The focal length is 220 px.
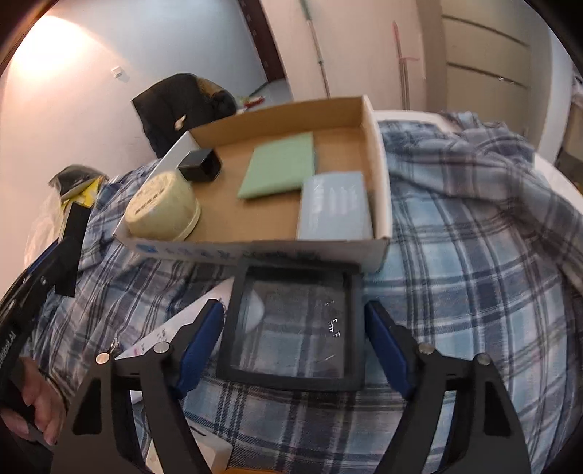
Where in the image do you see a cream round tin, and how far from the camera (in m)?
[160, 208], 0.160 m

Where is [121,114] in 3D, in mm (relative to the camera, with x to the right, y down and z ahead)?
(-1375, -1051, 1199)

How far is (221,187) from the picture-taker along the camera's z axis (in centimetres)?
22.2

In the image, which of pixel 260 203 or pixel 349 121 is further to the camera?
pixel 349 121

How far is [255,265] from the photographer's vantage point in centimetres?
12.1

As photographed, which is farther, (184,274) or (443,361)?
(184,274)

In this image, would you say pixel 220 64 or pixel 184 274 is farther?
pixel 220 64

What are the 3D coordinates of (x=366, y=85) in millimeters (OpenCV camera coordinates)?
(488, -1019, 1127)

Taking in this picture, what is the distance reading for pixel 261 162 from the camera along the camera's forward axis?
0.716ft

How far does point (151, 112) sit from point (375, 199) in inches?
58.60

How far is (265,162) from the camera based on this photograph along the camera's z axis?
0.22 meters

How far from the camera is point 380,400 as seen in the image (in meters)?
0.09

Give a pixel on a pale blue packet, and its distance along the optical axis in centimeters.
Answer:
(333, 204), 14.4 centimeters

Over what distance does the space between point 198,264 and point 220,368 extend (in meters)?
0.10

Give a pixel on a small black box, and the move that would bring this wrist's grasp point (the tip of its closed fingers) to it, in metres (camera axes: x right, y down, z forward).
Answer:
[201, 165], offset (-0.095, -0.118, 0.084)

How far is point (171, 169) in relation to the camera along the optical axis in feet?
0.80

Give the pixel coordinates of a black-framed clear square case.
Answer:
[294, 325]

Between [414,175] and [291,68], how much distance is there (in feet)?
4.90

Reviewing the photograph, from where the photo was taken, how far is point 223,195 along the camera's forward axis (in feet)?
0.70

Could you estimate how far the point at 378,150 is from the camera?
13.7 centimetres

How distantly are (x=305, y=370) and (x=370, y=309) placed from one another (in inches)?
1.93
